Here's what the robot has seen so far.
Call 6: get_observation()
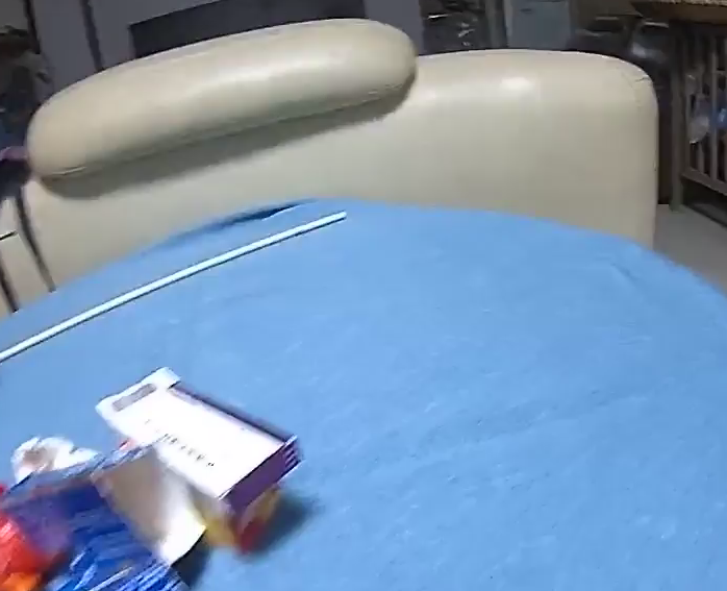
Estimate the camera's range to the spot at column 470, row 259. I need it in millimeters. 608
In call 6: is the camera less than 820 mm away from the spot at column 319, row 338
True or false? True.
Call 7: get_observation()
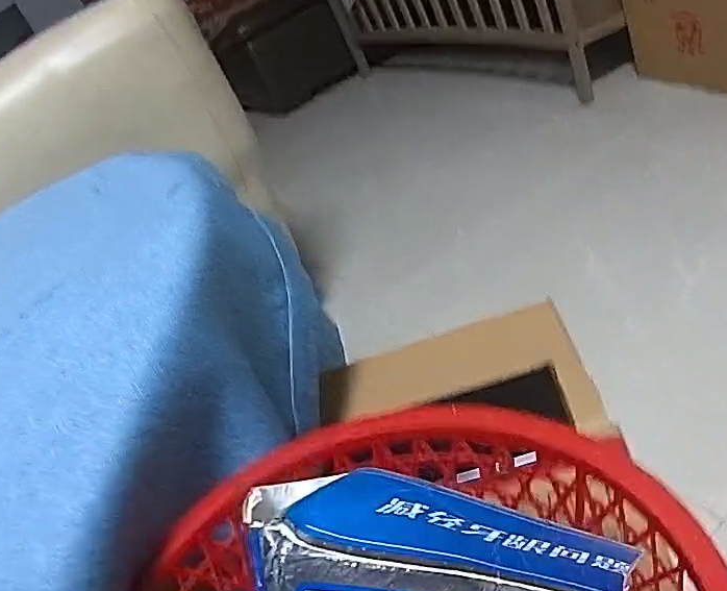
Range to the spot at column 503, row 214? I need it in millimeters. 1418
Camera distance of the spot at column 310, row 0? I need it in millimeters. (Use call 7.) 2544
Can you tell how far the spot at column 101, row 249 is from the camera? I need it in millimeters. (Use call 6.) 840
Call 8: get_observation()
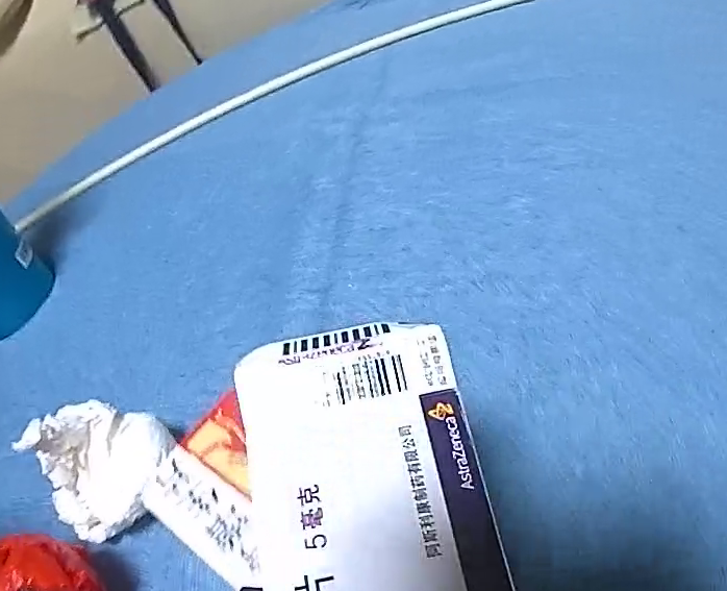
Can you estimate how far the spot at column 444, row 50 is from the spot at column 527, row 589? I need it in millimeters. 387
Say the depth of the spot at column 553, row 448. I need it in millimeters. 198
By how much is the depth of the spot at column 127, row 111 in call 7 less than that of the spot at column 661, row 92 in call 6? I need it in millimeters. 1576
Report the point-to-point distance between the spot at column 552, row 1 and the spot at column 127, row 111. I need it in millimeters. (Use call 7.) 1261
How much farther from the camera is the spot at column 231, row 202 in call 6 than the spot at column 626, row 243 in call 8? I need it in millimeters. 586
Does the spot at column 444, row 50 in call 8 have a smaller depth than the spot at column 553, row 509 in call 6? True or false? False.
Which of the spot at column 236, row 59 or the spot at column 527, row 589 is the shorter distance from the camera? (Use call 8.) spot at column 527, row 589
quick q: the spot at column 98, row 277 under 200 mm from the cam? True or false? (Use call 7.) False.
